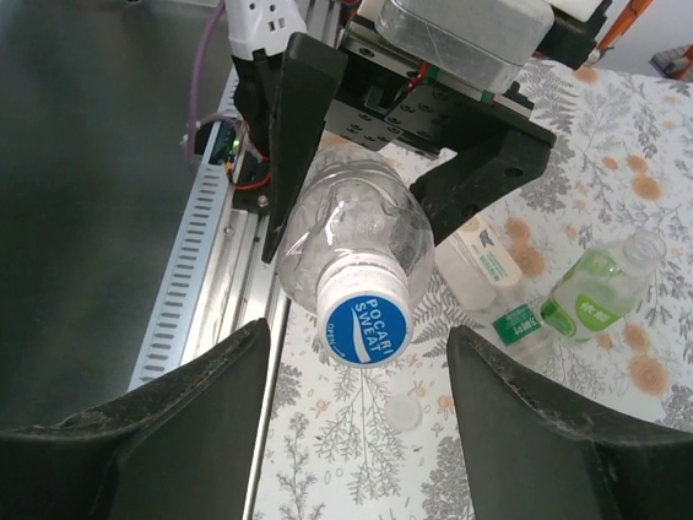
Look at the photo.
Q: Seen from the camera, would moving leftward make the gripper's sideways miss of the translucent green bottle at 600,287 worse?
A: yes
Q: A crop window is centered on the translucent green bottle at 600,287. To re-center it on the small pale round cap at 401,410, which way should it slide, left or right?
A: left
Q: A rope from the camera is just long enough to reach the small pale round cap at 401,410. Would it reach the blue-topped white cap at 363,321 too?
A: yes
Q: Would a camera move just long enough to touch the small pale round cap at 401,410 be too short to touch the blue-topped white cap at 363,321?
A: no
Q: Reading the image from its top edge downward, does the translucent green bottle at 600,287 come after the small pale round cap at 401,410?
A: no
